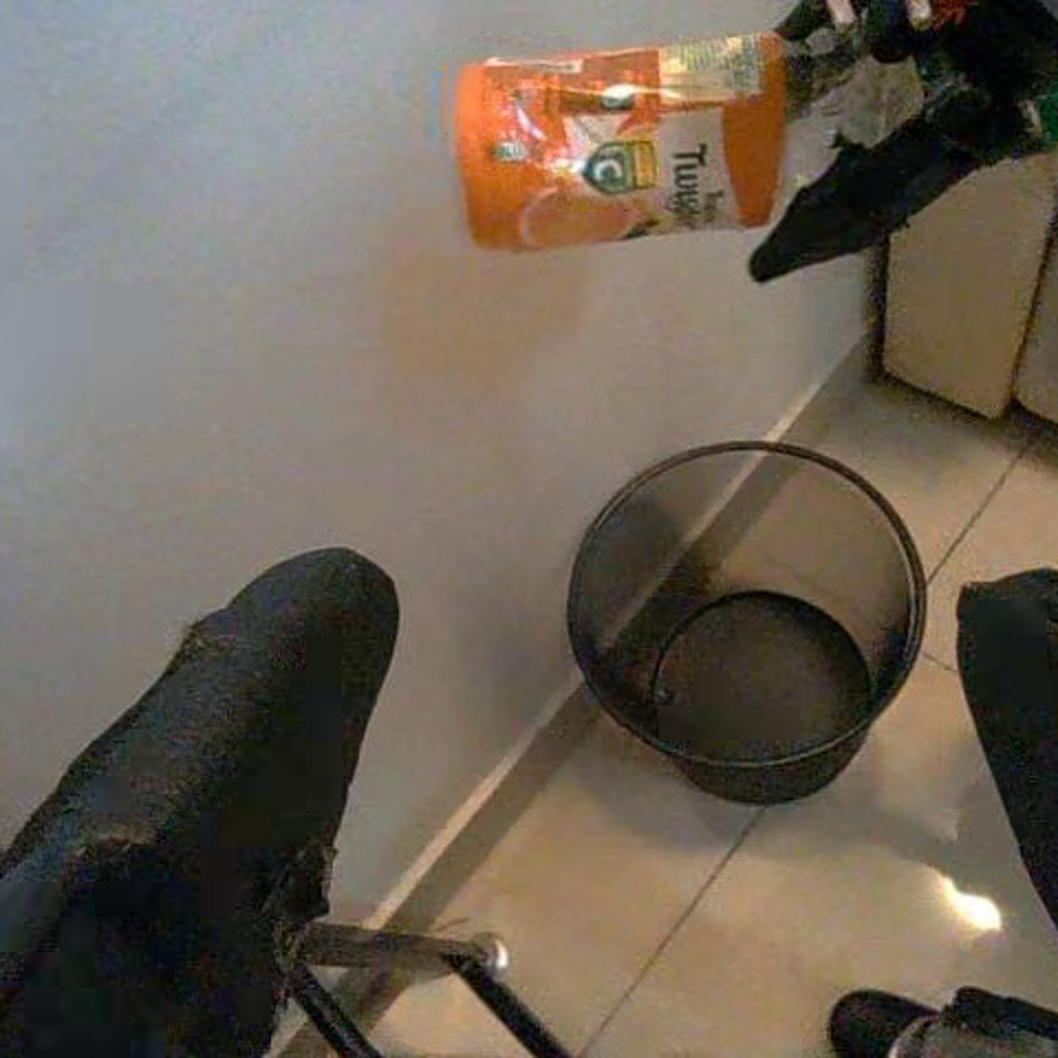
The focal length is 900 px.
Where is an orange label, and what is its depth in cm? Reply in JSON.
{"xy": [649, 142], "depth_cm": 26.6}
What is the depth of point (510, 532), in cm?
59.5
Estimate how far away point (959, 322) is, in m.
0.882
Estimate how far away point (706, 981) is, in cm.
78.4
